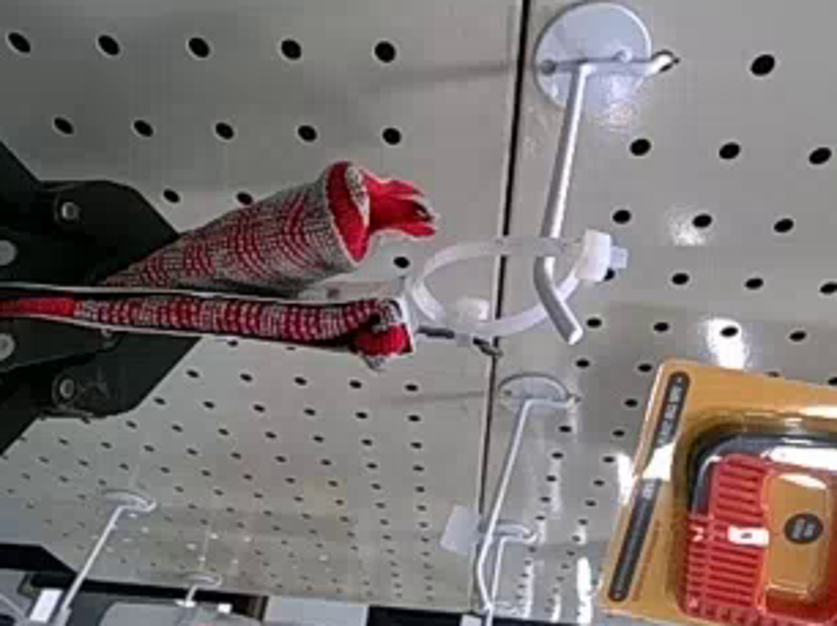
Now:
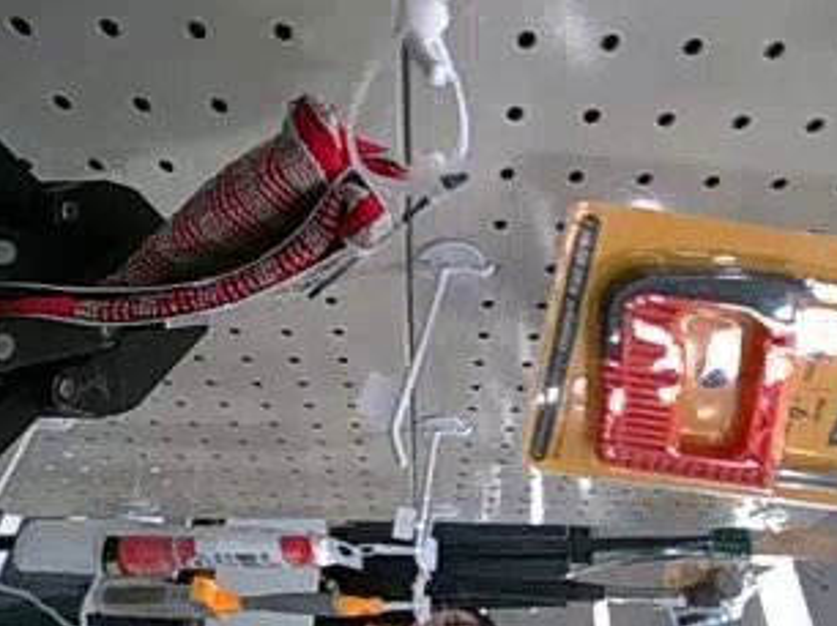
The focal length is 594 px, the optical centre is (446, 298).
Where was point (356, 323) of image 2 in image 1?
[435, 442]
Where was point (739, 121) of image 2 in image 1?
[827, 287]
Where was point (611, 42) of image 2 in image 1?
[704, 220]
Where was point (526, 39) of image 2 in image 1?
[621, 216]
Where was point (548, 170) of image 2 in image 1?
[634, 321]
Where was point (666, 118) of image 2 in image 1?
[754, 282]
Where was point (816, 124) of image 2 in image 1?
out of view
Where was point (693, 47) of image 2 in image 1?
[784, 226]
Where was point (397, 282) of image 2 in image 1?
[478, 406]
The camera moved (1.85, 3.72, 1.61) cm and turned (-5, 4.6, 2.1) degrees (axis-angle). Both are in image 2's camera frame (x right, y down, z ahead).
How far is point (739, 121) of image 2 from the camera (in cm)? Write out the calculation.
Match in image 1: (827, 287)
Lens distortion: small
Without the rotation = (827, 287) rotated by (5, -4.6, -2.1) degrees = (763, 224)
Shift in y = 224 - 121 = 103 px
Pixels from centre = 224 - 298 = -74 px
Depth = (focal length · move down - pixels from centre · move ahead) / shift = (594 · 3.72 - (-74) · 1.61) / 103 = (2209.68 - (-119.14)) / 103 = 2328.82 / 103 = 22.6 cm
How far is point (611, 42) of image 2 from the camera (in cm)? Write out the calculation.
Match in image 1: (704, 220)
Lens distortion: small
Without the rotation = (704, 220) rotated by (5, -4.6, -2.1) degrees = (649, 161)
Shift in y = 161 - 42 = 119 px
Pixels from centre = 161 - 298 = -137 px
Depth = (focal length · move down - pixels from centre · move ahead) / shift = (594 · 3.72 - (-137) · 1.61) / 119 = (2209.68 - (-220.57)) / 119 = 2430.25 / 119 = 20.4 cm
